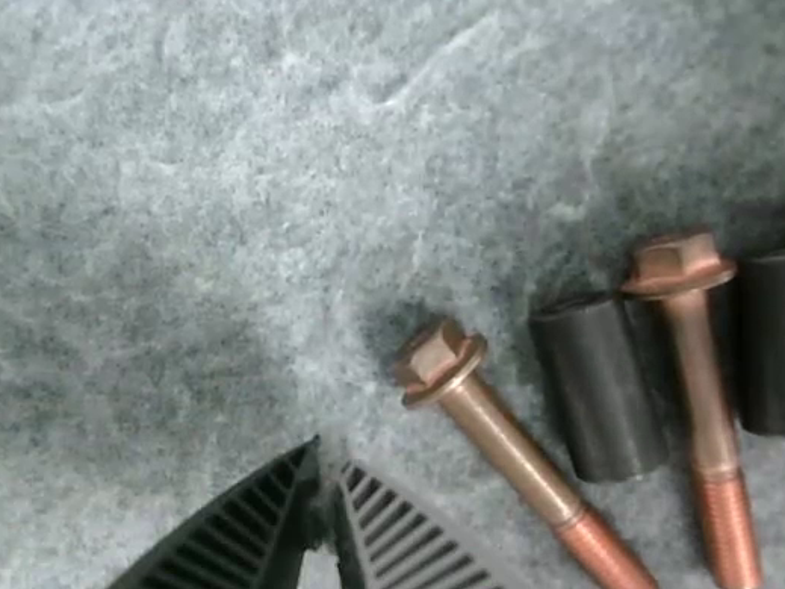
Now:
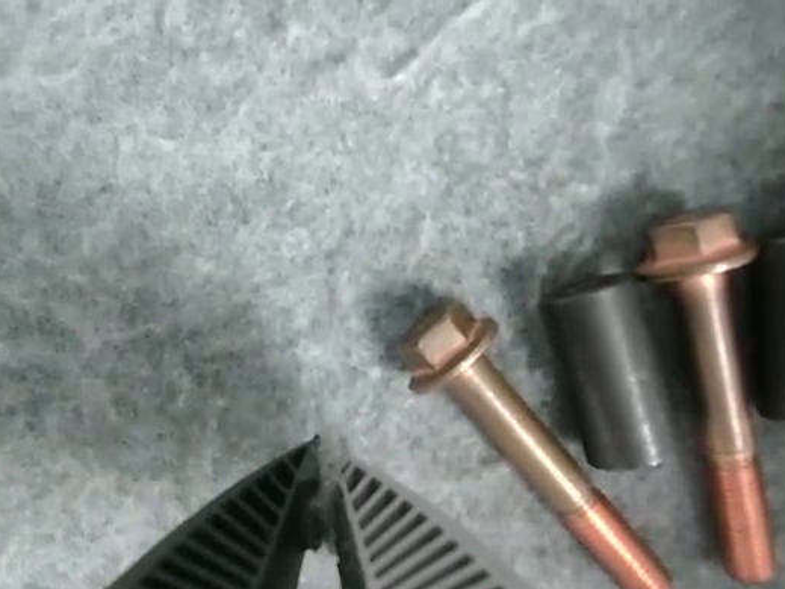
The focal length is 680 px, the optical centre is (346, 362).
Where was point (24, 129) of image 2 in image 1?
[30, 154]
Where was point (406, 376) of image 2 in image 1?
[399, 392]
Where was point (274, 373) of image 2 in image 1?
[271, 389]
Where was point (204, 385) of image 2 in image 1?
[204, 401]
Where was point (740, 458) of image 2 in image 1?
[725, 470]
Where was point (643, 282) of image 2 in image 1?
[628, 300]
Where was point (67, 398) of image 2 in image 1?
[70, 415]
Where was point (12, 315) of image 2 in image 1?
[17, 334]
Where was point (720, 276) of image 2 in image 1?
[702, 294]
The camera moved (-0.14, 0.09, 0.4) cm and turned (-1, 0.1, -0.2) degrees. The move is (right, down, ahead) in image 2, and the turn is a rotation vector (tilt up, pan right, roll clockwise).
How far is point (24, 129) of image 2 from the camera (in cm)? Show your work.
Same point in image 1: (30, 154)
Lens distortion: small
Without the rotation = (30, 154) rotated by (1, -0.1, 0.2) degrees = (28, 140)
Disparity in y = 140 - 129 = 11 px
Pixels from centre = 140 - 362 = -222 px
Depth = (focal length * move down - pixels from centre * move ahead) / disparity = (680 * 0.09 - (-222) * 0.4) / 11 = (61.2 - (-88.8)) / 11 = 150 / 11 = 13.6 cm
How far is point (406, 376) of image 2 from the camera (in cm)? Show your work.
Same point in image 1: (399, 392)
Lens distortion: small
Without the rotation = (399, 392) rotated by (1, -0.1, 0.2) degrees = (398, 380)
Disparity in x = 398 - 406 = -8 px, too small to triangulate
Depth by eye ~ 14.0 cm
